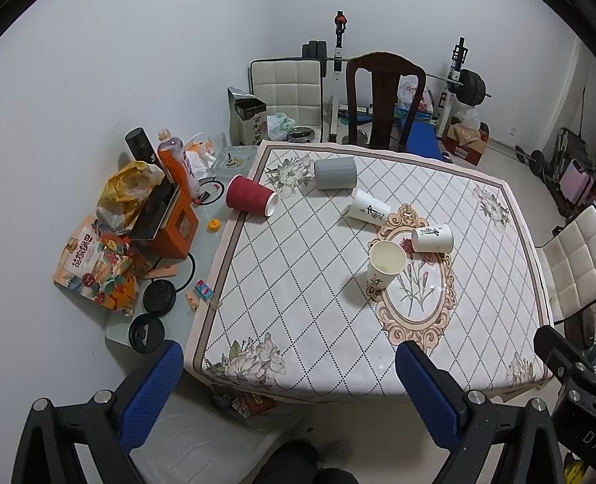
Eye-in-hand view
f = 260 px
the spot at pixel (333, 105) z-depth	2163 mm
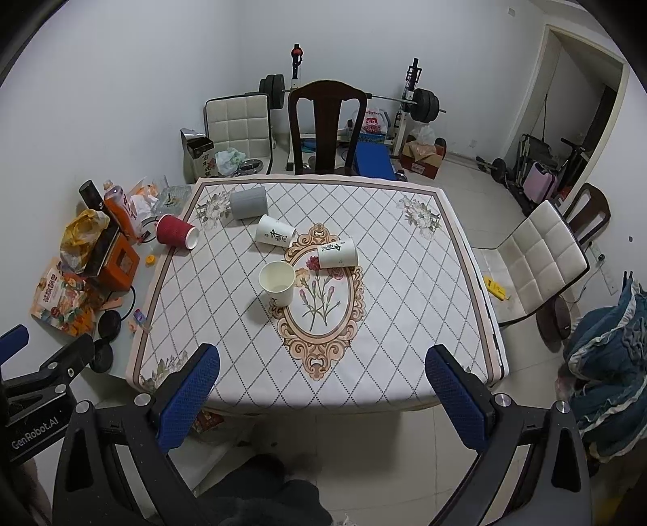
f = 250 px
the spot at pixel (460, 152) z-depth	2403 mm
